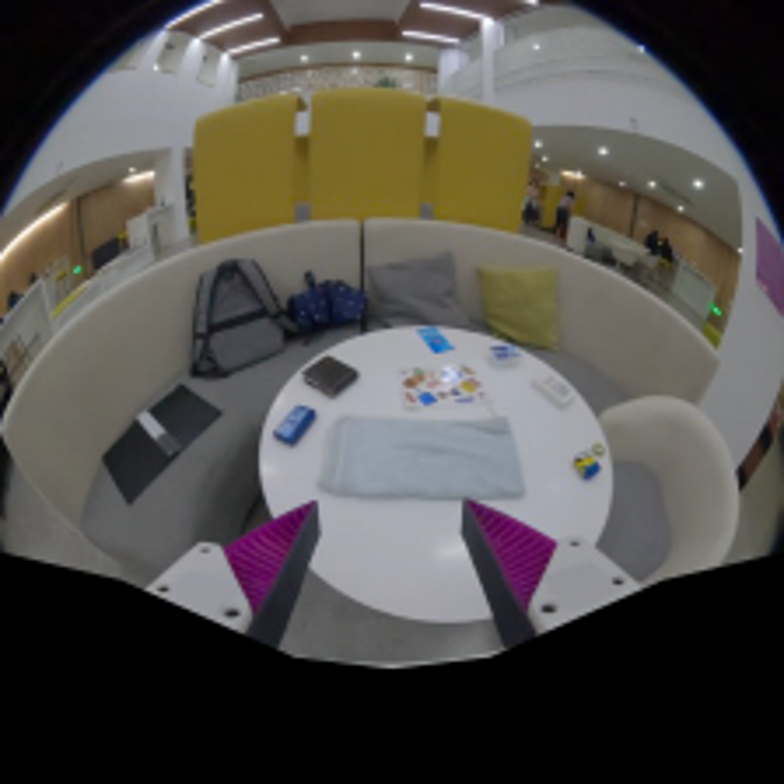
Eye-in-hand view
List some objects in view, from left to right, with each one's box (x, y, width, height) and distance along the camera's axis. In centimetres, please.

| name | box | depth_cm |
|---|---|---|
| gray backpack | [192, 259, 106, 119] | 112.7 |
| blue box | [273, 406, 42, 38] | 62.8 |
| dark blue bag | [287, 273, 81, 63] | 132.0 |
| black wallet | [301, 357, 56, 42] | 73.1 |
| light blue towel | [318, 416, 207, 84] | 59.1 |
| gray pillow | [368, 252, 104, 77] | 134.1 |
| colorful sticker sheet | [402, 364, 84, 46] | 76.7 |
| blue packet | [416, 326, 39, 28] | 93.5 |
| yellow pillow | [476, 266, 84, 84] | 133.3 |
| white box | [532, 374, 42, 36] | 72.1 |
| yellow and blue object | [574, 452, 28, 28] | 55.3 |

